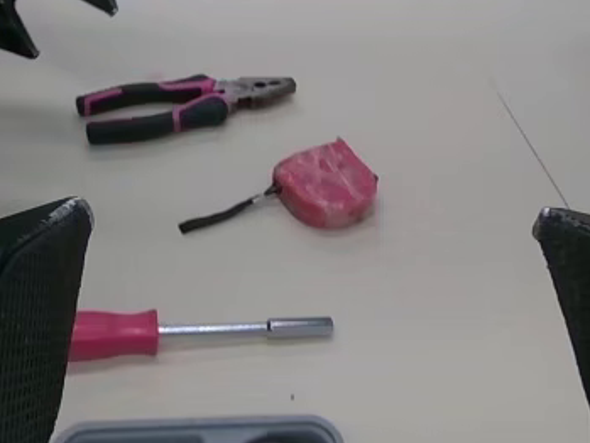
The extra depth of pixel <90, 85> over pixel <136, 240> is 98 millimetres.
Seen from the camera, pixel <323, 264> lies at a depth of 376 millimetres.
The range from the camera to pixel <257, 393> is 313 millimetres.
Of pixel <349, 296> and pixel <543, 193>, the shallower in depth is pixel <349, 296>.
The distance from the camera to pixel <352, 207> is 386 millimetres.
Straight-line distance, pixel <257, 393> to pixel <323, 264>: 90 millimetres.
